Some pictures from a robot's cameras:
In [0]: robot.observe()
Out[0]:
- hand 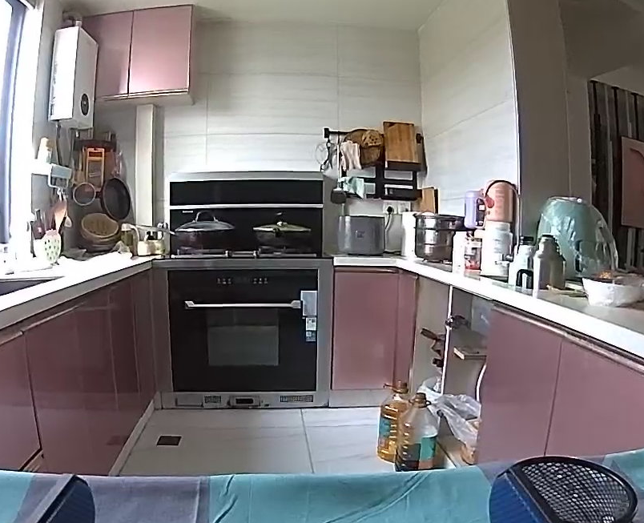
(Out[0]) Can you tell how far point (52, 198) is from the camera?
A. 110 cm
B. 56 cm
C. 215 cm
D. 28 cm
C. 215 cm

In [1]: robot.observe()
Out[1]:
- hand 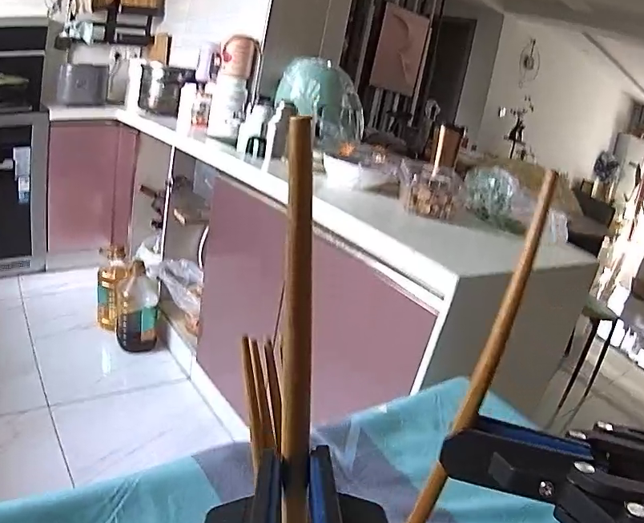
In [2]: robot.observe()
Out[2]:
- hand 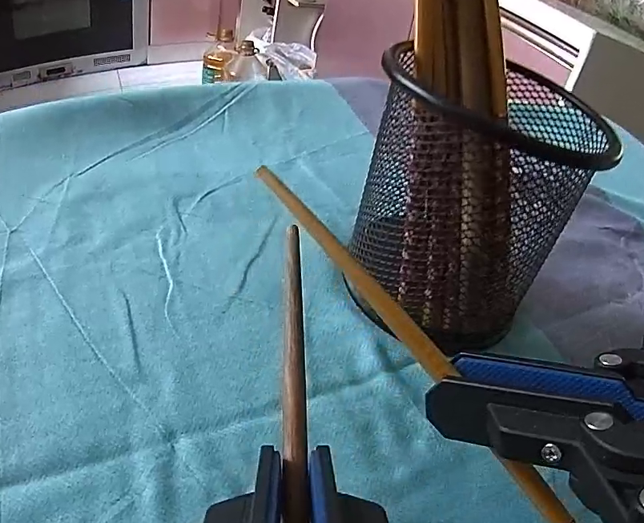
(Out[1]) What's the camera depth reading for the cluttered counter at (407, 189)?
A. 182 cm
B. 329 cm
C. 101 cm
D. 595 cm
C. 101 cm

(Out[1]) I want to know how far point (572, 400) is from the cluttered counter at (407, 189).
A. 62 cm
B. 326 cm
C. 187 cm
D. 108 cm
C. 187 cm

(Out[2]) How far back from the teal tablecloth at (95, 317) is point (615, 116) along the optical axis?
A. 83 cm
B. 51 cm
B. 51 cm

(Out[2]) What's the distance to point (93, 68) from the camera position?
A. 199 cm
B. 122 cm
A. 199 cm

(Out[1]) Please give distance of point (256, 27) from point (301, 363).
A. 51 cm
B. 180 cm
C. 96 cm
B. 180 cm

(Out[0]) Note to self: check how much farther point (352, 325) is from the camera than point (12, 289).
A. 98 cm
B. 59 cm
A. 98 cm

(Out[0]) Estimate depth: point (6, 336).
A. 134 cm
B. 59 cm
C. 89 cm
C. 89 cm

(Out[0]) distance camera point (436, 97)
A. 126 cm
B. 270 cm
B. 270 cm

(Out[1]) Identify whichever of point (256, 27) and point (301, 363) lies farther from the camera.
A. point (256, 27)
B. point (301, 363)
A. point (256, 27)

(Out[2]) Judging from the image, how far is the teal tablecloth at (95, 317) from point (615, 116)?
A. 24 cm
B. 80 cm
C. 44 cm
B. 80 cm

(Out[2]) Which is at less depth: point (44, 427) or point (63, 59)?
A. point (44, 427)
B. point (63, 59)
A. point (44, 427)

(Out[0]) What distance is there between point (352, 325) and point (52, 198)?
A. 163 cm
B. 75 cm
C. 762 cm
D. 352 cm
A. 163 cm

